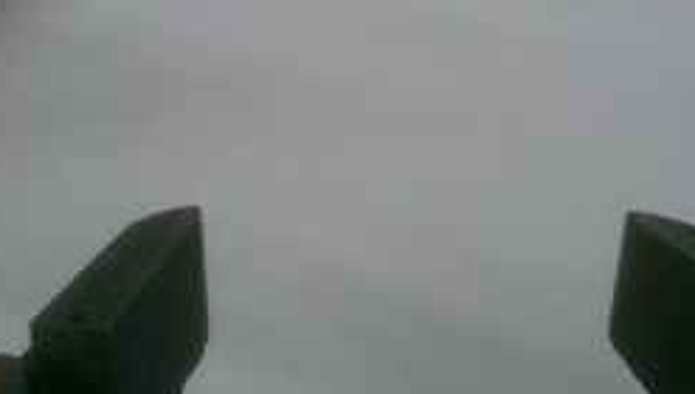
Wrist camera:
**what's the real distance the point at (606,63) to the point at (381,178)**
14.2 cm

**Depth reading at the point at (493,263)?**
24.7 cm

**Looking at this photo, is the point at (322,26) farther from the camera than the point at (21,170)?**
yes

**Give me the range from the camera to the point at (184,173).**
29.8 cm

**How far from the camera would you say the point at (381,178) is?**
28.4 cm

